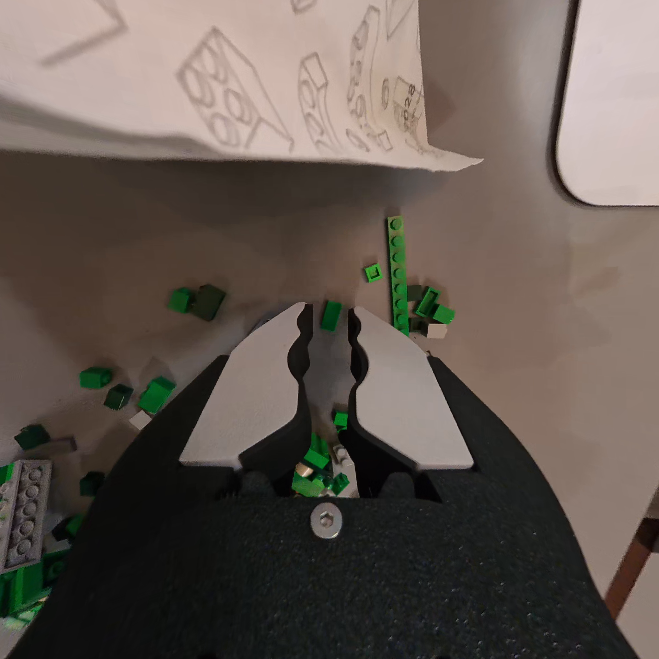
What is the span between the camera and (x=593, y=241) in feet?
0.490

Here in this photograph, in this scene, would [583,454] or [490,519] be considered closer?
[490,519]

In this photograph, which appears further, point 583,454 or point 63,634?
point 583,454

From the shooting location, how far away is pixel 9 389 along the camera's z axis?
146mm

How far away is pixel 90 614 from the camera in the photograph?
0.039 meters

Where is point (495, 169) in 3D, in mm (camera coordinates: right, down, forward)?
(83, -80, 138)

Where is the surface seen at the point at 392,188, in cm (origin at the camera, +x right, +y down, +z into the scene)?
(3.1, -7.0, 13.7)

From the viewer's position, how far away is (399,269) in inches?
5.56

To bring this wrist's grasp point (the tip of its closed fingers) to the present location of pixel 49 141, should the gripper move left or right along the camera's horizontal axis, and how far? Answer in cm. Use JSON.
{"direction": "left", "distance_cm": 3.8}

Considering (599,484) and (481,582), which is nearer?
(481,582)

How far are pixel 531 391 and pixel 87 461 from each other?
0.265 metres

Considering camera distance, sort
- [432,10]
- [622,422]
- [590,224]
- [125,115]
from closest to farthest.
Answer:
1. [125,115]
2. [432,10]
3. [590,224]
4. [622,422]

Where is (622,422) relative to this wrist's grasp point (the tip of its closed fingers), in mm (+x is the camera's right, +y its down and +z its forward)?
(188, 69, 34)

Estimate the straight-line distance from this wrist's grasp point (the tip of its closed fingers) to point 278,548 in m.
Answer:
0.108

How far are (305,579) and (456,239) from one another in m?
0.150

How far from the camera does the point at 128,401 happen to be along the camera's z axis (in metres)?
0.153

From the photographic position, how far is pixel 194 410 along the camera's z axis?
7.4 cm

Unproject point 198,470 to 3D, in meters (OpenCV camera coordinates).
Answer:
(-0.029, 0.031, 0.061)

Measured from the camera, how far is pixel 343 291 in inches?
5.80

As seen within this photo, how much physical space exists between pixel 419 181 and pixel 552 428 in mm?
171

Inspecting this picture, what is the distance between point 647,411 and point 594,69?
19.6 cm

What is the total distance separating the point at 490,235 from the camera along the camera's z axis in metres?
0.145

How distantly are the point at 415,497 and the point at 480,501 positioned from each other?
1.4 cm

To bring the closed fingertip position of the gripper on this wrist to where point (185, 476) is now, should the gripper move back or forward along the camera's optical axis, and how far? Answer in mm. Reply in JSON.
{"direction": "back", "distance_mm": 84}

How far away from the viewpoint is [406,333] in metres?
0.150

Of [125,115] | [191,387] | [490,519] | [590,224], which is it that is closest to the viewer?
[125,115]

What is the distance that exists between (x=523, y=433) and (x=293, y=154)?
0.666 ft
